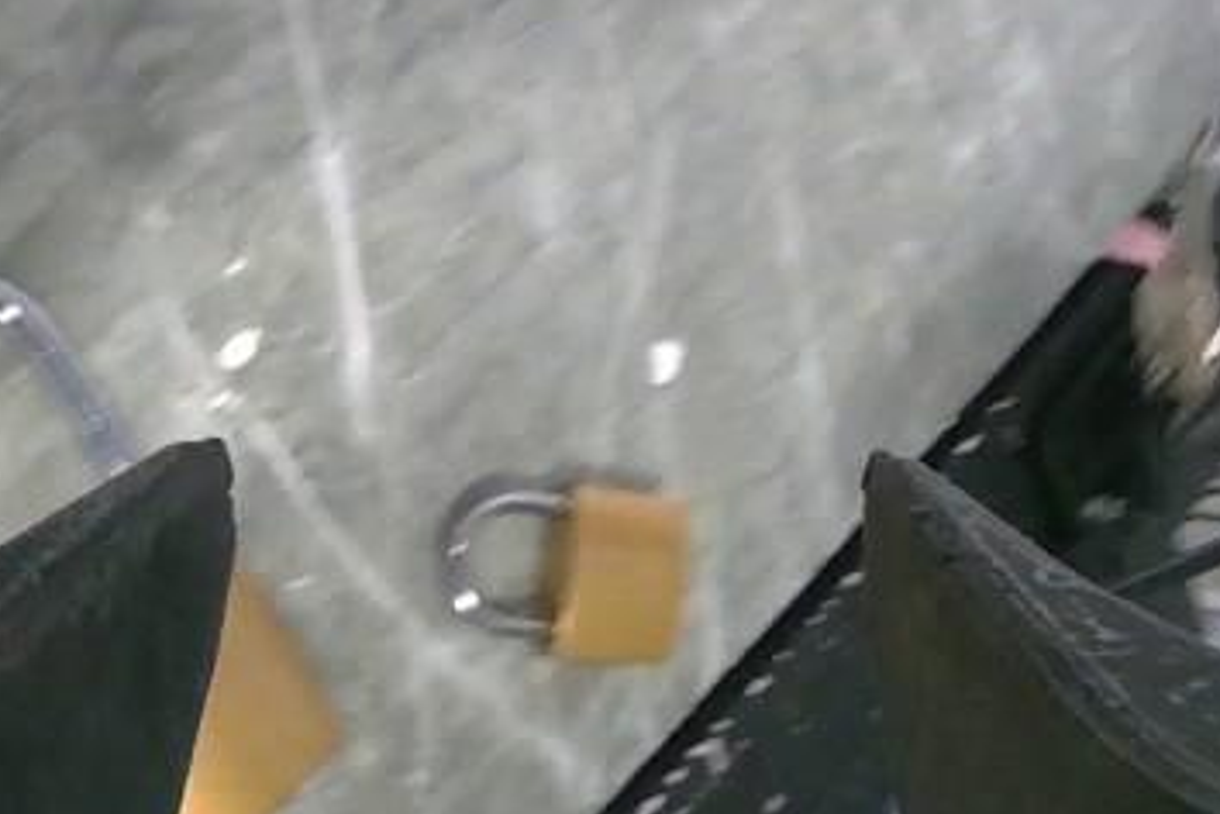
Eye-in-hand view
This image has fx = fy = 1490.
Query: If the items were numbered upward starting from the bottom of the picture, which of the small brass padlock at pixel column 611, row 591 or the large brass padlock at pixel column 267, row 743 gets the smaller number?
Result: The large brass padlock
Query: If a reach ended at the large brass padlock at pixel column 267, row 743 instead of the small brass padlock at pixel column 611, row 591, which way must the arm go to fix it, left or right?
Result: Right
